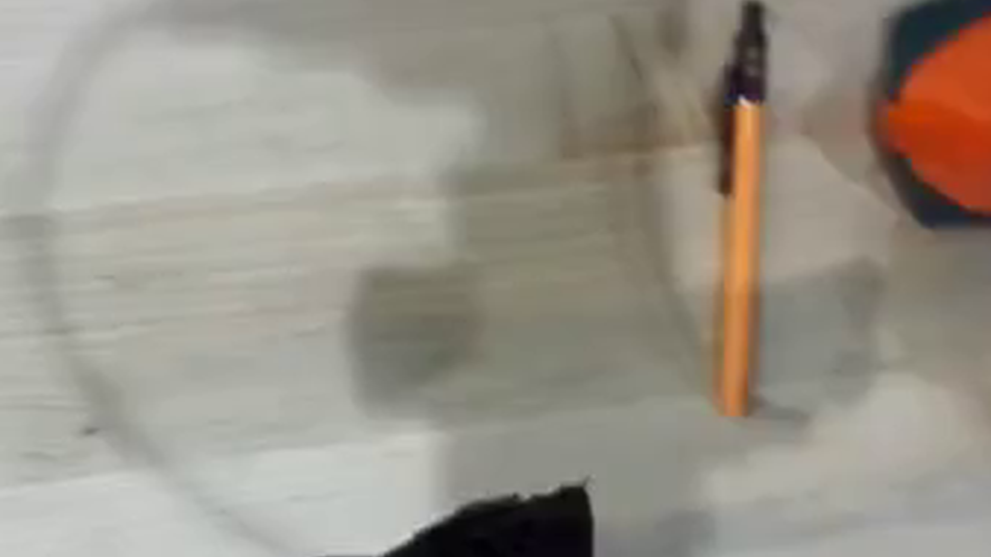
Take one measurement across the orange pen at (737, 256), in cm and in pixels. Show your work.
Real size ≈ 14.6 cm
Edges: (732, 415), (747, 1)
Size in pixels = √((747 - 732)² + (415 - 1)²) = 414 px
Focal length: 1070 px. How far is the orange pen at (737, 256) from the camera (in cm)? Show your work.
Distance from the camera = focal length · real size / size in pixels = 1070 · 14.6 / 414 = 37.7 cm
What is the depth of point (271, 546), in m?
0.397
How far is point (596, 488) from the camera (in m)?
0.411
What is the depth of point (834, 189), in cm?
39.4
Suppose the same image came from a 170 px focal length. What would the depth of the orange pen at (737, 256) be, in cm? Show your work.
Distance from the camera = focal length · real size / size in pixels = 170 · 14.6 / 414 = 6.0 cm
